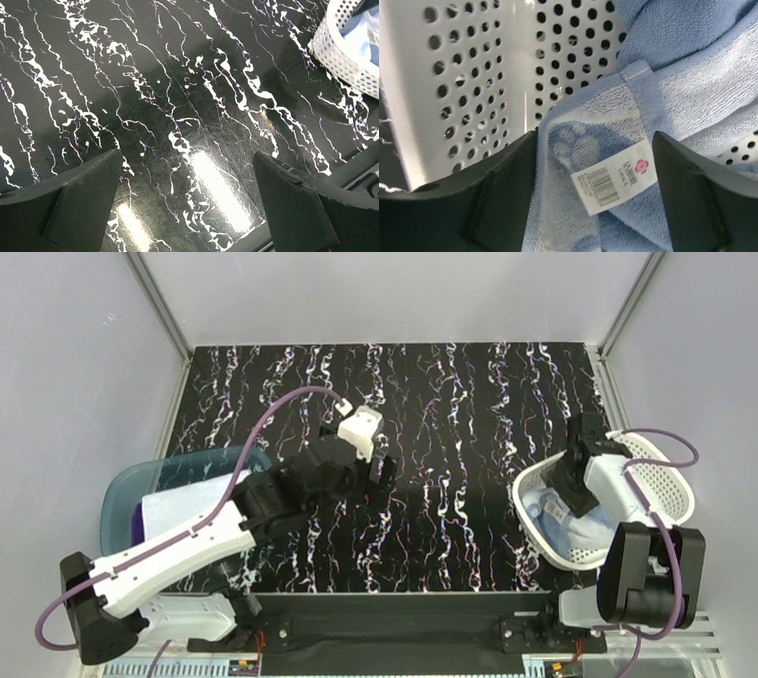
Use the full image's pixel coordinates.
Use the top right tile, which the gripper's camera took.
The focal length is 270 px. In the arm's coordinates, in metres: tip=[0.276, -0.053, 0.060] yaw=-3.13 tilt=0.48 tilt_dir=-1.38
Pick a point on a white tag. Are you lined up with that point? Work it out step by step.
White tag: pixel (613, 176)
Going straight down, the gripper lands at: (598, 126)
Gap right in the picture ~ 0.011 m
Gap up in the picture ~ -0.028 m
Picture right, in the arm's axes = (cos(yaw), sin(yaw)) = (cos(-3.13), sin(-3.13)) = (-1.000, -0.012)
Picture up, in the arm's axes = (-sin(yaw), cos(yaw)) = (0.012, -1.000)
Move = gap right * picture right + gap up * picture up = 0.011 * (-1.000, -0.012) + (-0.028) * (0.012, -1.000) = (-0.011, 0.028) m
Target = tip + move = (0.276, -0.053) + (-0.011, 0.028) = (0.265, -0.025) m
Distance to move = sqrt((-0.011)**2 + 0.028**2) = 0.030 m
Lined up (within 0.02 m)? 0.030 >= 0.02, so no
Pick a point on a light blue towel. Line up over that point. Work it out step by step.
Light blue towel: pixel (706, 25)
Going straight down, the gripper lands at: (598, 126)
Gap right in the picture ~ 0.062 m
Gap up in the picture ~ 0.056 m
Picture right, in the arm's axes = (cos(yaw), sin(yaw)) = (cos(-3.13), sin(-3.13)) = (-1.000, -0.012)
Picture up, in the arm's axes = (-sin(yaw), cos(yaw)) = (0.012, -1.000)
Move = gap right * picture right + gap up * picture up = 0.062 * (-1.000, -0.012) + 0.056 * (0.012, -1.000) = (-0.061, -0.057) m
Target = tip + move = (0.276, -0.053) + (-0.061, -0.057) = (0.215, -0.110) m
Distance to move = sqrt((-0.061)**2 + (-0.057)**2) = 0.083 m
Lined up to begin with (within 0.02 m)? 0.083 >= 0.02, so no
